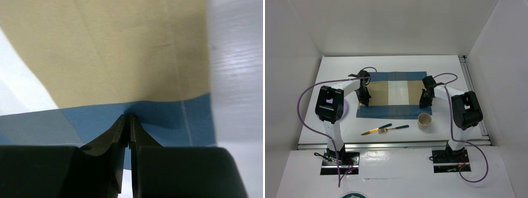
Farther one, the placemat at (103,54) or the surface at (249,154)?
the surface at (249,154)
Farther one, the surface at (220,68) or the surface at (111,183)?
the surface at (220,68)
Farther one, the surface at (92,51) or the surface at (97,129)?
the surface at (97,129)
Farther one, the surface at (106,17) or the surface at (79,109)?
the surface at (79,109)
distance from the placemat at (103,54) to the surface at (111,183) (metres)? Round it.
0.08 m
